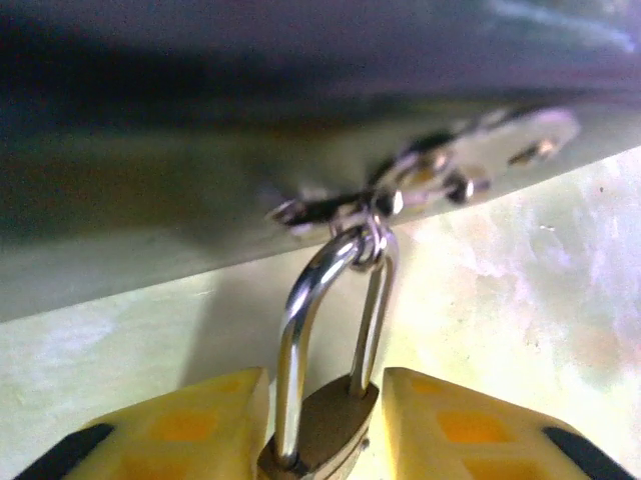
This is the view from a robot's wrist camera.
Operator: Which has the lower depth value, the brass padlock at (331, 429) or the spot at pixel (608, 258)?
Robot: The brass padlock at (331, 429)
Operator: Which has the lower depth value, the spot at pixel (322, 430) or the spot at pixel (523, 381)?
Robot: The spot at pixel (322, 430)
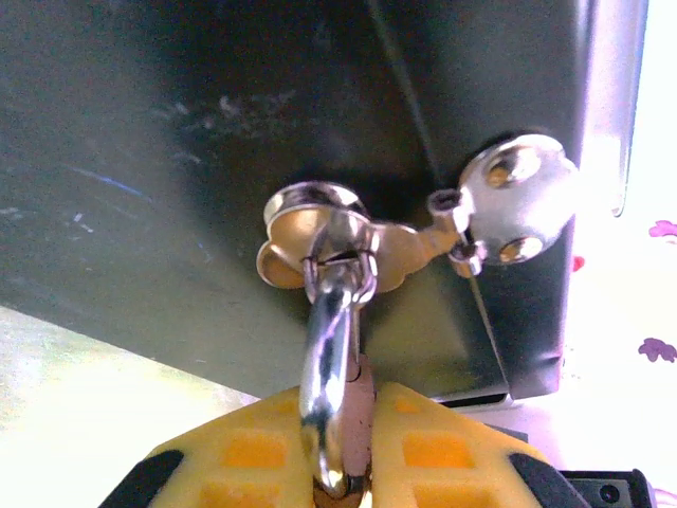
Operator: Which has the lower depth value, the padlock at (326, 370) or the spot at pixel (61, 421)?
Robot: The padlock at (326, 370)
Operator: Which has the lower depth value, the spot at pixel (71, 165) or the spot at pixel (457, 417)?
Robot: The spot at pixel (71, 165)
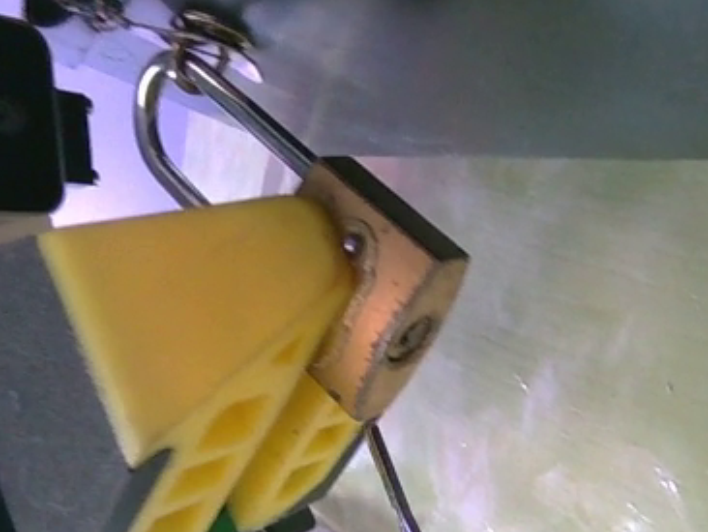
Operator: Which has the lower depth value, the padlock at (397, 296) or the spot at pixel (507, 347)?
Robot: The padlock at (397, 296)
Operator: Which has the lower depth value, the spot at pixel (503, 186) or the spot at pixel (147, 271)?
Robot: The spot at pixel (147, 271)
